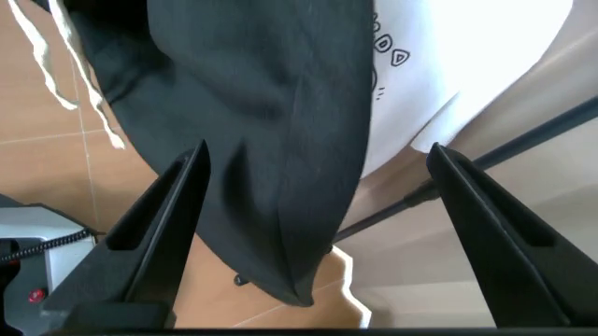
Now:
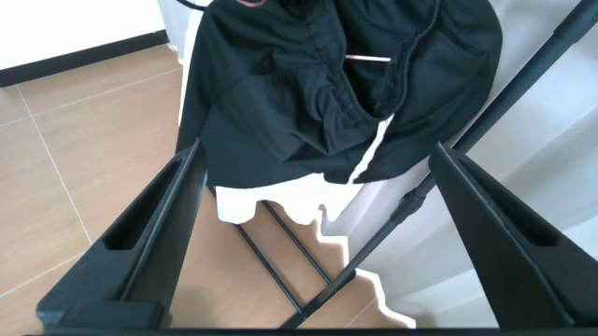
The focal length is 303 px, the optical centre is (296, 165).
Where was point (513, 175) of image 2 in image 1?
[544, 203]
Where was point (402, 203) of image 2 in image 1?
[423, 186]
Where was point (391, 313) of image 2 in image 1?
[351, 297]
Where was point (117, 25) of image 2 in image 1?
out of view
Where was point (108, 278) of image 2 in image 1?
on the gripper
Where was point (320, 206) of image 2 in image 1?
hidden
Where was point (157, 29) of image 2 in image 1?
out of view
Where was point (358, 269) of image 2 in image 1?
[335, 246]
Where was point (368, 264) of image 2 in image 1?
[348, 245]
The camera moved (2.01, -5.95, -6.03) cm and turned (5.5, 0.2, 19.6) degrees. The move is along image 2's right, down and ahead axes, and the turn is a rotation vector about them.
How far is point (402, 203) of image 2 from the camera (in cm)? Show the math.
Same point in image 1: (423, 186)
Lens distortion: small
With the camera's turn undone = (423, 186) rotated by (-5.5, -0.2, -19.6) degrees = (427, 171)
Shift in y = 171 - 203 = -32 px
Pixels from centre = 171 - 165 = 6 px
Depth = (focal length · move down - pixels from centre · move ahead) / shift = (303 · (-5.95) - 6 · (-6.03)) / (-32) = (-1802.85 - (-36.18)) / (-32) = -1766.67 / (-32) = 55.2 cm
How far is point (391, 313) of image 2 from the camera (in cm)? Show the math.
Same point in image 1: (351, 297)
Lens distortion: small
With the camera's turn undone = (351, 297) rotated by (-5.5, -0.2, -19.6) degrees = (400, 305)
Shift in x = 400 - 391 = 9 px, too small to triangulate
Depth by eye ≈ 118.3 cm
